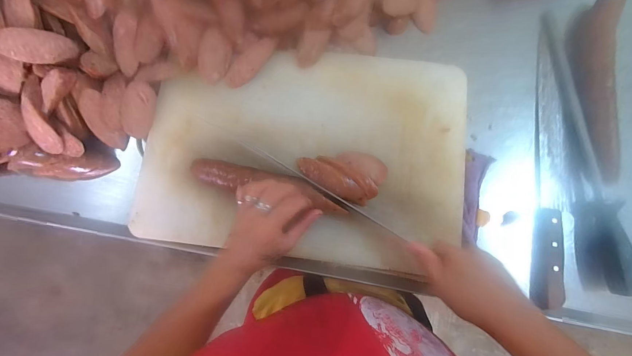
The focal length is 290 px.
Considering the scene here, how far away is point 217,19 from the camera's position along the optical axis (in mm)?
404

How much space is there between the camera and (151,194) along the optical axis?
0.397 metres

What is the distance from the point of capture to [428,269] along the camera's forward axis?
1.068ft

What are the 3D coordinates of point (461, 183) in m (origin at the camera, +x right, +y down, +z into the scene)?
(0.199, 0.007, 0.396)

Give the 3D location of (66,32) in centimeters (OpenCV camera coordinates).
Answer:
(-34.0, -19.8, 39.6)

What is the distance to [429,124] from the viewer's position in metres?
0.404

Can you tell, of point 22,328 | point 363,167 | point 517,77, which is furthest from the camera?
point 22,328

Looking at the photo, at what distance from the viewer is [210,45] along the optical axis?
0.417 meters

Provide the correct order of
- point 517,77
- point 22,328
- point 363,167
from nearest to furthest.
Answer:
point 363,167
point 517,77
point 22,328

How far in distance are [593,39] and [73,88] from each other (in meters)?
0.754

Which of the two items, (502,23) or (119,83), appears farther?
(502,23)

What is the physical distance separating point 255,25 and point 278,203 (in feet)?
0.891

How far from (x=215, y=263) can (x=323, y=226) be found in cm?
14.0

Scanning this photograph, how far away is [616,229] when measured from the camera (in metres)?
0.378

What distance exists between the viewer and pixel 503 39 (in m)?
0.456

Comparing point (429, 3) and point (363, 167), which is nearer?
point (363, 167)

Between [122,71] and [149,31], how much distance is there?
0.071 meters

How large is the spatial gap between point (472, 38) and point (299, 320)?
0.490 meters

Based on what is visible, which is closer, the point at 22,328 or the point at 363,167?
the point at 363,167

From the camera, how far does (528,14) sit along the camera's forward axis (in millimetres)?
459

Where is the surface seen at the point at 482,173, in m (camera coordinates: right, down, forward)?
(0.239, -0.006, 0.416)

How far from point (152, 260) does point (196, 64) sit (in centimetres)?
106.6

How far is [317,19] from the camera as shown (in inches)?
16.45
